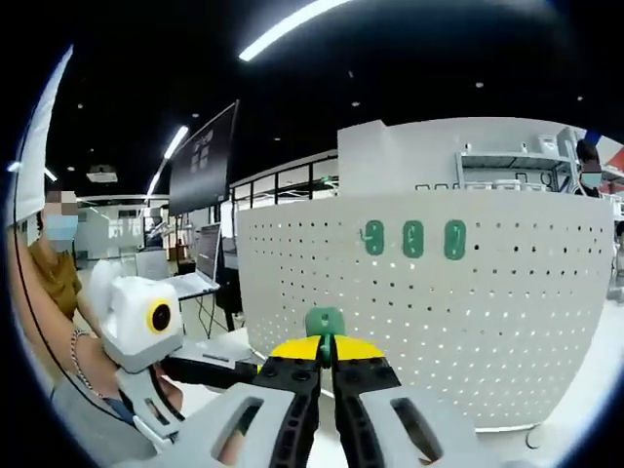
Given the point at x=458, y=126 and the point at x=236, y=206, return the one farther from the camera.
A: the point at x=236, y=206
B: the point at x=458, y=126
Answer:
A
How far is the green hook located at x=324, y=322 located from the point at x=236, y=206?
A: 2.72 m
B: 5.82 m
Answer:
B
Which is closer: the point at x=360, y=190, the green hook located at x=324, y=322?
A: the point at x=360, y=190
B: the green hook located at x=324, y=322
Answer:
B
